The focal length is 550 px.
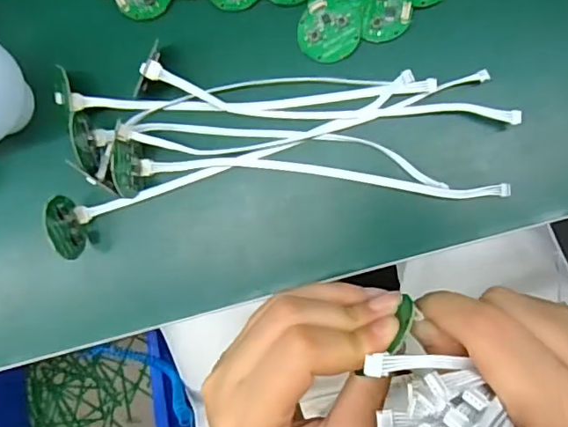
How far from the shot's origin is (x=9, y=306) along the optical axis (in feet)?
1.072

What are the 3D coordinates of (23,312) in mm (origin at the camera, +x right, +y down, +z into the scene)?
(-151, 57, 325)

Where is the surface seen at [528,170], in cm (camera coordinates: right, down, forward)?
(13.1, -2.3, 28.9)

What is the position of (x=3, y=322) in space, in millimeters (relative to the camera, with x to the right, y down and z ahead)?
(-163, 63, 326)

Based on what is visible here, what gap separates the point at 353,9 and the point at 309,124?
0.224 feet

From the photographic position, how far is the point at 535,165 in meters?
0.288

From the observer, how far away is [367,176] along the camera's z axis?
30.0 centimetres

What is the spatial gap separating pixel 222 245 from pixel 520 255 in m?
0.268

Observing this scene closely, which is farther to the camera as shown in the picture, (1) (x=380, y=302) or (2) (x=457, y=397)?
(1) (x=380, y=302)

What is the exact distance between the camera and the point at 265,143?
304mm

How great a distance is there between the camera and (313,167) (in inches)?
11.93

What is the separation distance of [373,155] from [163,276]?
0.454ft

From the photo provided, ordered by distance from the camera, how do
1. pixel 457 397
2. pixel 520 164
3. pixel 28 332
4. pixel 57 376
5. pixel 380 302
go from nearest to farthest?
1. pixel 457 397
2. pixel 380 302
3. pixel 520 164
4. pixel 28 332
5. pixel 57 376

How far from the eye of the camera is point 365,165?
29.8cm

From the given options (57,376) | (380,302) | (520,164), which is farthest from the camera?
(57,376)

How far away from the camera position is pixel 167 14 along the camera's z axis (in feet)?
1.022

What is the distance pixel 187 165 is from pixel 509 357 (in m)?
0.201

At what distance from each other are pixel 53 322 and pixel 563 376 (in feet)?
0.877

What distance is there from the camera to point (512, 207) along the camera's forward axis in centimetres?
29.1

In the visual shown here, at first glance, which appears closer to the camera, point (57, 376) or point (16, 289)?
point (16, 289)

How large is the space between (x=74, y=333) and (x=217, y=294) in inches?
3.34

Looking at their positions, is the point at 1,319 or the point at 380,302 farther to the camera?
the point at 1,319

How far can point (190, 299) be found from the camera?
31.8cm
